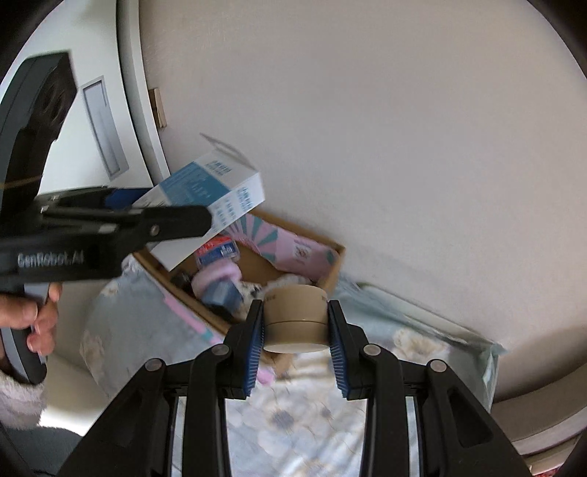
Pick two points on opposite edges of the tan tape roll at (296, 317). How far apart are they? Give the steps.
True size ~ 3.1 cm
Opposite edges: (264, 319), (327, 319)
Size in pixels = 327 - 264 = 63 px
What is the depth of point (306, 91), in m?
0.185
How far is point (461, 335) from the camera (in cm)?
26.1
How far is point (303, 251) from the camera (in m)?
0.322
